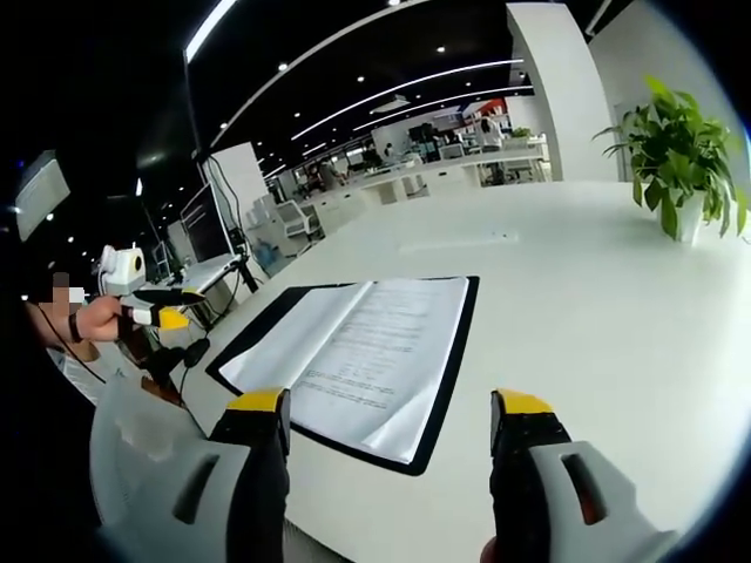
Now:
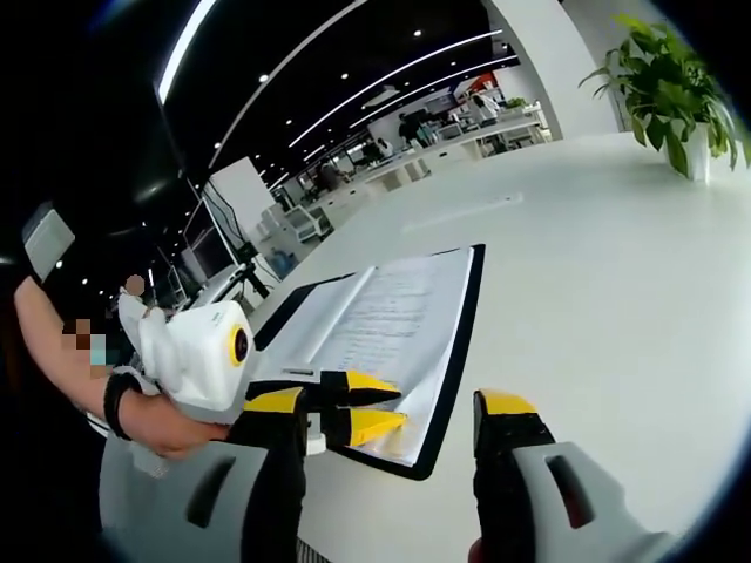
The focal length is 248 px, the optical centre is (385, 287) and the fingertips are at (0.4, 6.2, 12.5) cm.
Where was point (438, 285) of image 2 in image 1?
[434, 309]
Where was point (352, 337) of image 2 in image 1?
[351, 346]
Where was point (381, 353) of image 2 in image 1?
[380, 364]
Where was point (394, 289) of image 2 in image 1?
[393, 306]
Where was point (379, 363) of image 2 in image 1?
[378, 372]
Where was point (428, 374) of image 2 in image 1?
[424, 388]
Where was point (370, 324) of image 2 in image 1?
[369, 336]
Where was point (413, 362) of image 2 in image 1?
[410, 376]
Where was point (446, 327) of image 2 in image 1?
[440, 349]
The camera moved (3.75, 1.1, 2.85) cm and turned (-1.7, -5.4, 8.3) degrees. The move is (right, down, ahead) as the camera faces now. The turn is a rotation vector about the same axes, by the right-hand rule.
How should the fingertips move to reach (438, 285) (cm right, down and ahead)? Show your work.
In image 1: (434, 309)
Lens distortion: small
Without the rotation = (434, 309) rotated by (1.7, 5.4, -8.3) degrees = (461, 293)
Shift in x = 461 − 438 = 23 px
Pixels from centre = 461 − 385 = 76 px
Depth = (focal length × move right − pixels from centre × move ahead) ÷ shift = (248 × 3.75 − 76 × 2.85) ÷ 23 = (930 − 216.6) ÷ 23 = 713.4 ÷ 23 = 31.0 cm
Right of the camera = (x − centre x) × depth ÷ focal length = (438 − 385) × 31.0 ÷ 248 = 6.6 cm
Down from the camera = (y − centre y) × depth ÷ focal length = (285 − 287) × 31.0 ÷ 248 = -0.2 cm
From the fingertips = (right, down, depth) − fingertips = (6.6, -0.2, 31.0) − (0.4, 6.2, 12.5) = (6.2, -6.4, 18.5) cm
Is that point where the fingertips would close? no
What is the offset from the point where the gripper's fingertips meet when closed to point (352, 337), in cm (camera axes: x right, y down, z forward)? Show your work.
In image 1: (351, 346)
Lens distortion: small
Without the rotation = (351, 346) rotated by (1.7, 5.4, -8.3) degrees = (383, 340)
Shift in x = 383 − 352 = 31 px
Pixels from centre = 383 − 385 = -2 px
Depth = (focal length × move right − pixels from centre × move ahead) ÷ shift = (248 × 3.75 − (-2) × 2.85) ÷ 31 = (930 − (-5.7)) ÷ 31 = 935.7 ÷ 31 = 30.2 cm
Right of the camera = (x − centre x) × depth ÷ focal length = (352 − 385) × 30.2 ÷ 248 = -4.0 cm
Down from the camera = (y − centre y) × depth ÷ focal length = (337 − 287) × 30.2 ÷ 248 = 6.1 cm
From the fingertips = (right, down, depth) − fingertips = (-4.0, 6.1, 30.2) − (0.4, 6.2, 12.5) = (-4.4, -0.1, 17.7) cm
Is that point where the fingertips would close? no
